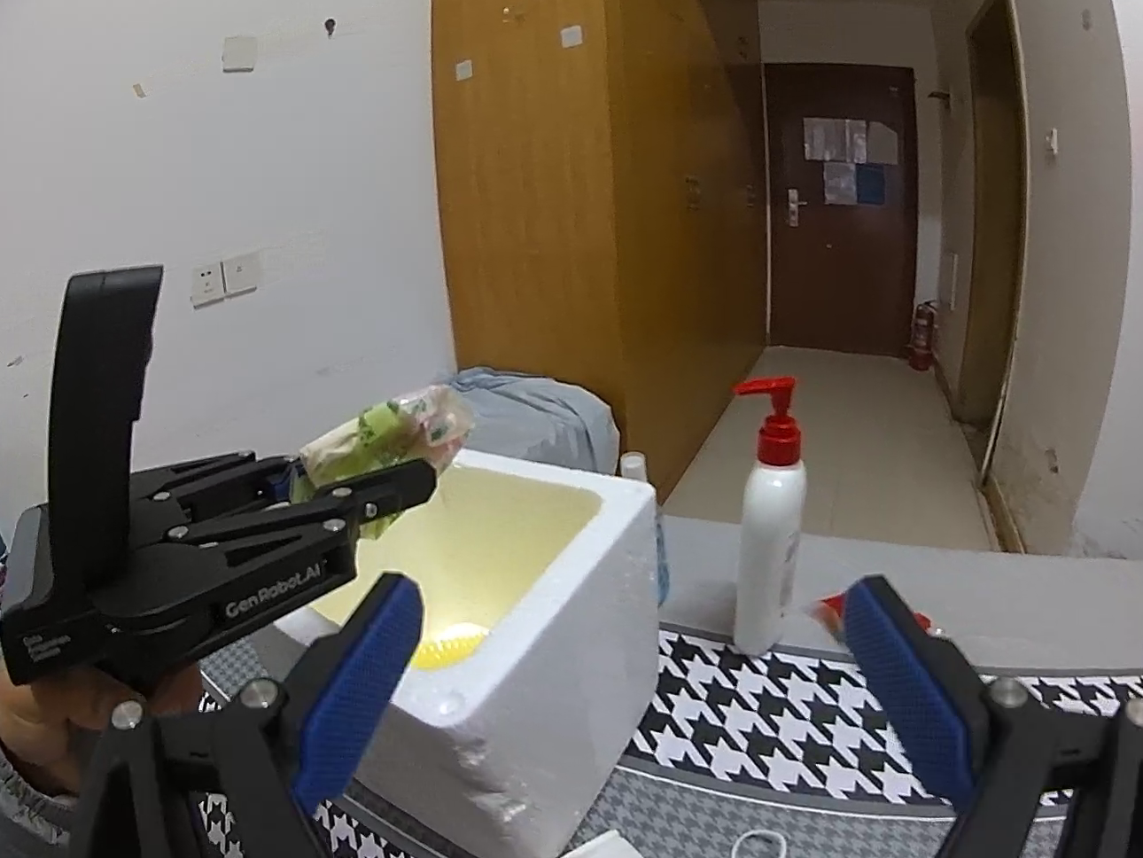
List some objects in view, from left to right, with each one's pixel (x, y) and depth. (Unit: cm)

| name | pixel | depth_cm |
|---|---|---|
| gray cloth | [535, 418] | 140.1 |
| clear plastic bottle | [633, 464] | 39.1 |
| white pump bottle | [775, 488] | 32.3 |
| brown door | [843, 189] | 320.8 |
| red fire extinguisher | [921, 348] | 321.2 |

